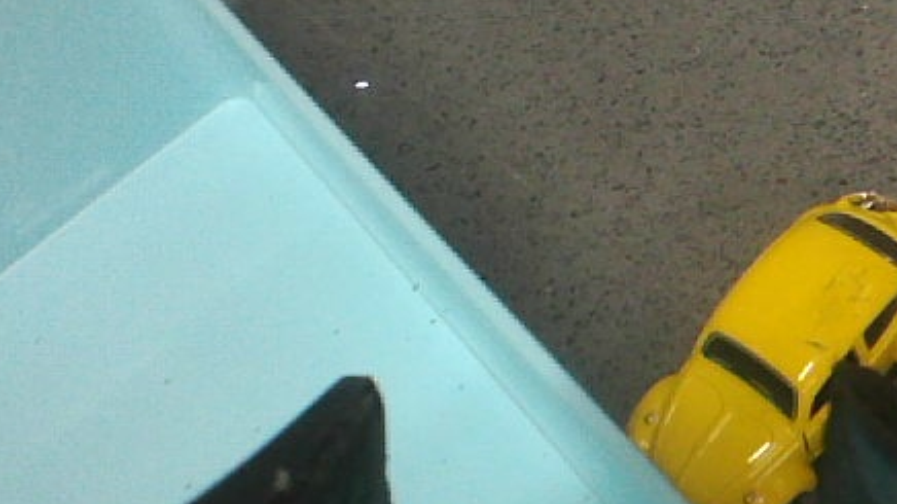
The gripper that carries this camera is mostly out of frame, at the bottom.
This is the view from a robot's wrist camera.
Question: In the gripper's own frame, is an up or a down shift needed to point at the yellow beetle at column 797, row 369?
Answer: down

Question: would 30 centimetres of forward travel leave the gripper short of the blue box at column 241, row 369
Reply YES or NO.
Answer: NO

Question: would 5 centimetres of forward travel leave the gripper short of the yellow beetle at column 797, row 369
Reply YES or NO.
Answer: YES

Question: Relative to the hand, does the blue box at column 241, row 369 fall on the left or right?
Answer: left

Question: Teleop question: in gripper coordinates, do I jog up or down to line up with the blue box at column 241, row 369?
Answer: down

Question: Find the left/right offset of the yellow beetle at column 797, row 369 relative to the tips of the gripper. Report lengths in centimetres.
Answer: right 5.1 centimetres

